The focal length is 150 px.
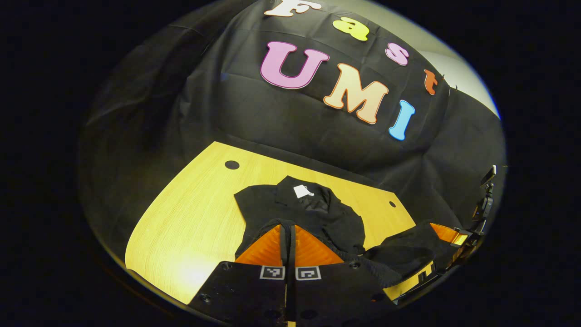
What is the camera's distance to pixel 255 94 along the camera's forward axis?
0.601 m

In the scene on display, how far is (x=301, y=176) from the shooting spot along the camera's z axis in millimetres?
553

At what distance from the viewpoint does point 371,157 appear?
0.775 m

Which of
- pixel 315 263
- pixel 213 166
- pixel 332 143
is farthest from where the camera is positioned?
pixel 332 143

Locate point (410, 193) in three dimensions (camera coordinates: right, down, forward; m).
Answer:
(0.802, 0.213, 0.697)

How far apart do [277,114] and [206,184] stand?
489 millimetres

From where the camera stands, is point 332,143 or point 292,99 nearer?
point 292,99

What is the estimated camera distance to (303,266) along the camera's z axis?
0.232 feet

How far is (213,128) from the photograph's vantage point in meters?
0.693

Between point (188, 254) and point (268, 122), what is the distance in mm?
673

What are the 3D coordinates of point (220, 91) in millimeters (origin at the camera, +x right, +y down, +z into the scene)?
(-361, -433, 583)

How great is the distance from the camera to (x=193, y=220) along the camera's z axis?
23.5 cm

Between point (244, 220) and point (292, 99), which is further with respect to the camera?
point (292, 99)

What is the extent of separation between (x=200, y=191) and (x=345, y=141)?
27.94 inches

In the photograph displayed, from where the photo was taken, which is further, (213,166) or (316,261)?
(213,166)

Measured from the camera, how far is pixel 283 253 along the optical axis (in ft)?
0.280

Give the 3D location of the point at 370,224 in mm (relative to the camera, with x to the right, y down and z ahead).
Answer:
(285, 241, 416)

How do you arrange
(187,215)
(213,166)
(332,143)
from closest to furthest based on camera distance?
(187,215) < (213,166) < (332,143)

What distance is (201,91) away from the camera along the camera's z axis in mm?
553

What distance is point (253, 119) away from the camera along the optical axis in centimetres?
66.9

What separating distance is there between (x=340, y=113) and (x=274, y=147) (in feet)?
1.314

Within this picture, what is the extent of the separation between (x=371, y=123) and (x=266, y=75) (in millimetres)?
613

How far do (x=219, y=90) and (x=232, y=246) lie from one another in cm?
75.7
